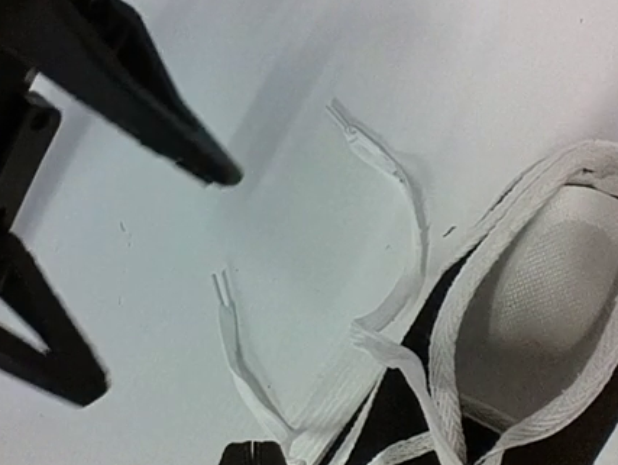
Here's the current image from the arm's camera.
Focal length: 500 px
Question: Find the distance between the surface at (110, 28) and the camera. (Unit: centimeters)
Answer: 12.3

Question: Find the distance between the surface at (413, 443) and the camera. (Unit: centimeters)
Answer: 12.8

Question: Find the distance between the surface at (377, 288) and the camera. (Unit: centimeters)
Answer: 21.9

Question: Find the distance between the surface at (420, 290) and the camera. (Unit: centimeters)
Answer: 20.8

Question: Find the distance between the surface at (9, 77) and the camera. (Unit: centimeters)
Answer: 12.7

Question: Find the distance between the surface at (374, 268) and the camera. (Unit: centimeters)
Answer: 22.2

